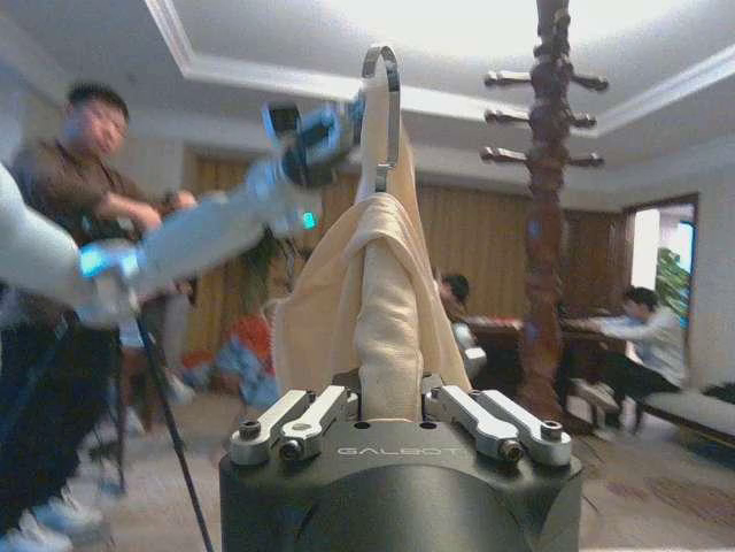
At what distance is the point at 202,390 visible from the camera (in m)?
3.81

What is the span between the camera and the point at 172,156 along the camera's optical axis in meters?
4.18

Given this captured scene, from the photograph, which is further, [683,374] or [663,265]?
[663,265]

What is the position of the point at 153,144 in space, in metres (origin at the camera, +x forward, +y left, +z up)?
(4.141, 1.931, 1.242)

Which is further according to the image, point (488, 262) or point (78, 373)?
point (488, 262)

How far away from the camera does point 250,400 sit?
3485 mm

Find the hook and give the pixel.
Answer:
(391, 70)

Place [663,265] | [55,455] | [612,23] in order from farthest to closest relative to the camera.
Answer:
[663,265]
[612,23]
[55,455]

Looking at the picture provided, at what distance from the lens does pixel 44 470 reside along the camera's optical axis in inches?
60.96

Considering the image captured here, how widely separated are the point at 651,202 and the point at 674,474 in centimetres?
283.6

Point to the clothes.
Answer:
(380,299)

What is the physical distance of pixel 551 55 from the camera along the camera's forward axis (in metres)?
0.93

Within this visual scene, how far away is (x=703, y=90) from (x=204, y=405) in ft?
13.64

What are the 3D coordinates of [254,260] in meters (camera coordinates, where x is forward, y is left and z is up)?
(4.570, 1.091, 0.183)

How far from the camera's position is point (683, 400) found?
10.613 ft

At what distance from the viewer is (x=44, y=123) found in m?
3.52

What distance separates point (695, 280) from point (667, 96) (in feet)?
5.75

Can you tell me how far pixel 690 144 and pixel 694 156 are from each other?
0.16m

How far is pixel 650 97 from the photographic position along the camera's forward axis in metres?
3.33
